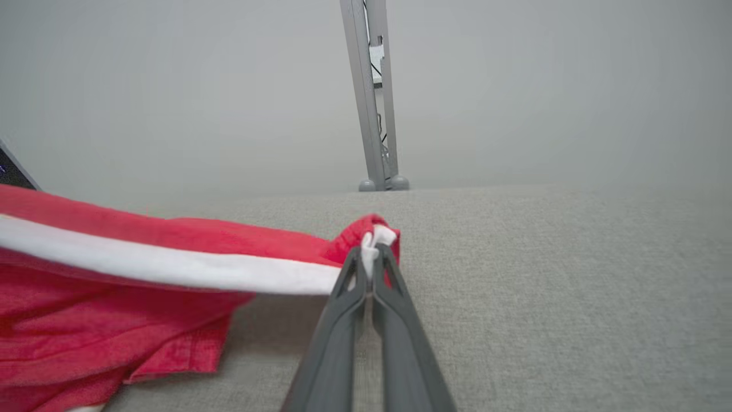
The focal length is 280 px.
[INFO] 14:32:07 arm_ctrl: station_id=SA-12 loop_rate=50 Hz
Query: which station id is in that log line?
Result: SA-12
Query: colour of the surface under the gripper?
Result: Light grey
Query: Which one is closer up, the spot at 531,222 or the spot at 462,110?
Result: the spot at 531,222
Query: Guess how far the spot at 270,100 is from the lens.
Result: 55.2 cm
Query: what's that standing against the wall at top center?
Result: It's a metal frame or stand with grey uprights.
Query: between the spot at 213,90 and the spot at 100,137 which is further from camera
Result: the spot at 100,137
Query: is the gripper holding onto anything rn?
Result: Yes, it's pinching the end of a piece of fabric.
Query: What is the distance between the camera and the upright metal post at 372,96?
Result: 52.9 cm
